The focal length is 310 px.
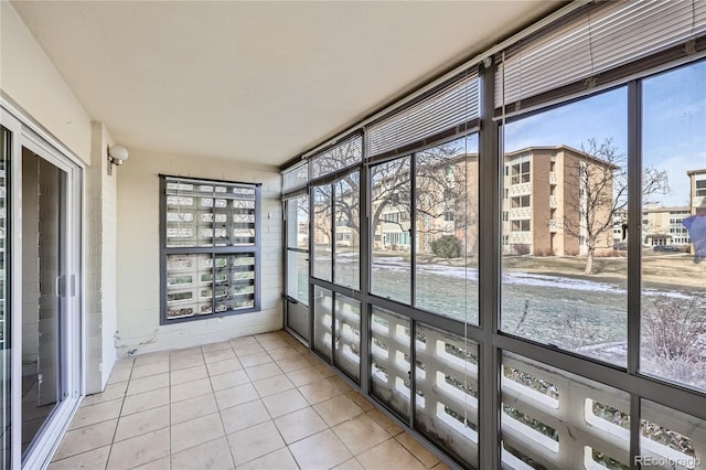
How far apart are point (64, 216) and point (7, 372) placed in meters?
1.40

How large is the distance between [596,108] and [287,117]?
2.20 m

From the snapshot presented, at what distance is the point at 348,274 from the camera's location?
10.2 feet

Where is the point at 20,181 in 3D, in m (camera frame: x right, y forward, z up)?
(-1.88, 1.73, 0.30)

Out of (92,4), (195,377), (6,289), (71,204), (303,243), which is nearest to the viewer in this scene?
(92,4)

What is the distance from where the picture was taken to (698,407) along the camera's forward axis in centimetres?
108

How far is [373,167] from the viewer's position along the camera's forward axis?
2.73 meters

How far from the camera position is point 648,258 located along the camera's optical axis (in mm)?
1211

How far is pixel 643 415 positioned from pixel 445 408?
110cm

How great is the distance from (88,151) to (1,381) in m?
1.98

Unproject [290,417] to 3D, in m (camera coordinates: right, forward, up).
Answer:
(-0.50, 2.47, -1.47)

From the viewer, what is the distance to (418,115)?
7.23 ft

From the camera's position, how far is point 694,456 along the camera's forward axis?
112 centimetres

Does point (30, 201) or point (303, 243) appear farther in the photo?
point (303, 243)

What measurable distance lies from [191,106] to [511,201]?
2475 mm

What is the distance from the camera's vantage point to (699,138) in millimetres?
1102

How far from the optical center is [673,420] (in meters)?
1.16

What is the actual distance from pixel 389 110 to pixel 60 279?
9.75 ft

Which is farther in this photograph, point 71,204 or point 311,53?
point 71,204

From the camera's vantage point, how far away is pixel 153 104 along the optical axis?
2.44m

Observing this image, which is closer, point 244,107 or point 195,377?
point 244,107

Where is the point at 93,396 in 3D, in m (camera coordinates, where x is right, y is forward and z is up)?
(-2.37, 2.79, -1.47)

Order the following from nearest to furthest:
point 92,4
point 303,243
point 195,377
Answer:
1. point 92,4
2. point 195,377
3. point 303,243
